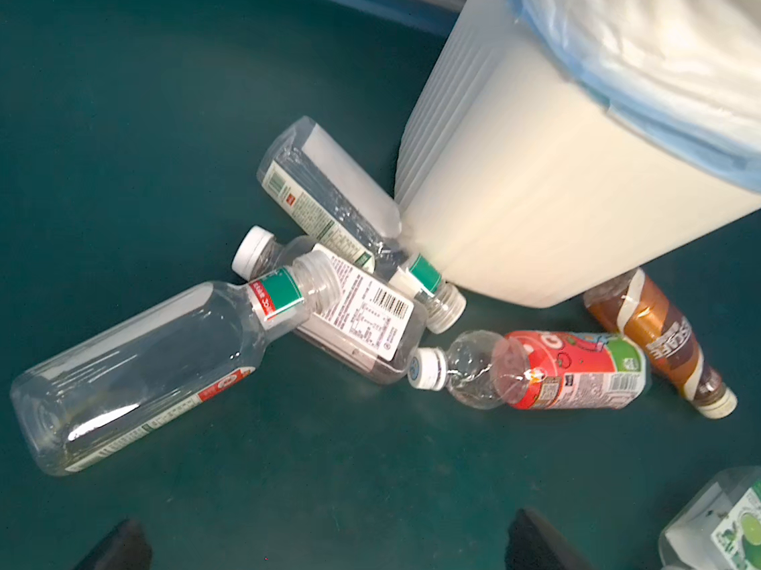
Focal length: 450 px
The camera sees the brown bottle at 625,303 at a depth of 41.1 centimeters.
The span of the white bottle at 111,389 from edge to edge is 6.0 centimeters.
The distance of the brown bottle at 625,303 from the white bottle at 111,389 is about 42.8 centimeters.
